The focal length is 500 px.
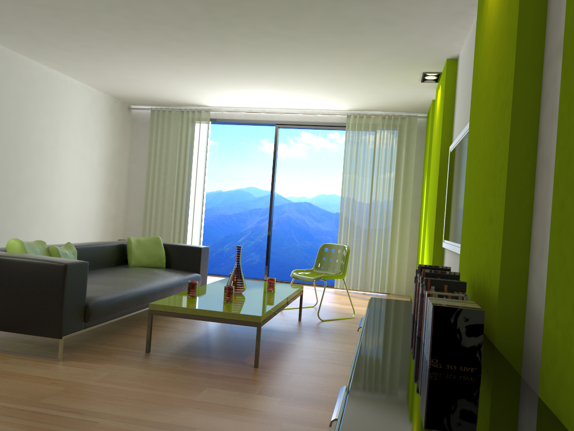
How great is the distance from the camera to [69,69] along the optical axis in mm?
6155

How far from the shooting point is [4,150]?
552 centimetres

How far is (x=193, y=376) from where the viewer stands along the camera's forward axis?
9.97 feet

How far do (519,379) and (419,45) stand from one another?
363cm

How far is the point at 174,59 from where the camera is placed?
541 cm

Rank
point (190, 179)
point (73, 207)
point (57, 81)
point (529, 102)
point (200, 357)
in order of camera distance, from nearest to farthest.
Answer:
point (529, 102), point (200, 357), point (57, 81), point (73, 207), point (190, 179)

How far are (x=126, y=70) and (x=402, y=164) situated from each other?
12.8 feet

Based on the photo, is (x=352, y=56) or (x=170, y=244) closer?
(x=352, y=56)

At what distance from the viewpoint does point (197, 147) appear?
25.6 ft

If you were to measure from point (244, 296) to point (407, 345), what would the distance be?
7.87ft

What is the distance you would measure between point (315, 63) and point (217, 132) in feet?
28.5

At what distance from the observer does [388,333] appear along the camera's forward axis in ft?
6.51

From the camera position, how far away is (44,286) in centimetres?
315

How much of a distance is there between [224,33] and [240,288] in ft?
7.53

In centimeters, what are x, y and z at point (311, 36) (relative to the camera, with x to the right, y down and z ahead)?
(22, -159, 444)

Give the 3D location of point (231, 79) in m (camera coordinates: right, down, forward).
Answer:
(-0.68, -1.66, 6.05)

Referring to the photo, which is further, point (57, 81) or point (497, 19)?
point (57, 81)

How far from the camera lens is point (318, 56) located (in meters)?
4.98

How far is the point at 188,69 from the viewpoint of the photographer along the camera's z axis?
5.75 m

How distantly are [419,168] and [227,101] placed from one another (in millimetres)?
2946

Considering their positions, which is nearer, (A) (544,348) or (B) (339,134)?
(A) (544,348)

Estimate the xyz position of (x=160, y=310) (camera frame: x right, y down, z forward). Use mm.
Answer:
(-876, 655, 3446)

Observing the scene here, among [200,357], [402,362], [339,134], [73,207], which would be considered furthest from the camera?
[339,134]
